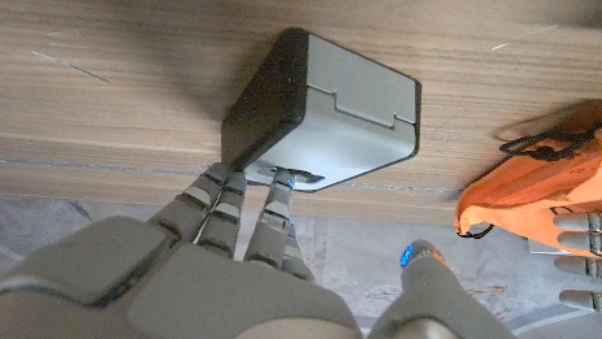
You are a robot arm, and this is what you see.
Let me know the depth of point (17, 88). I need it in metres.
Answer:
about 0.187 m
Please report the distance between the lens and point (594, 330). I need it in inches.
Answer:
about 27.1 in
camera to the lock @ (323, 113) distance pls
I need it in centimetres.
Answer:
about 12.0 cm
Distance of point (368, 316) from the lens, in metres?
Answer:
about 0.574 m
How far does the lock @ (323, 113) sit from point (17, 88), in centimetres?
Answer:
about 21.5 cm
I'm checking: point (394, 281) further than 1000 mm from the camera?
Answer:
no
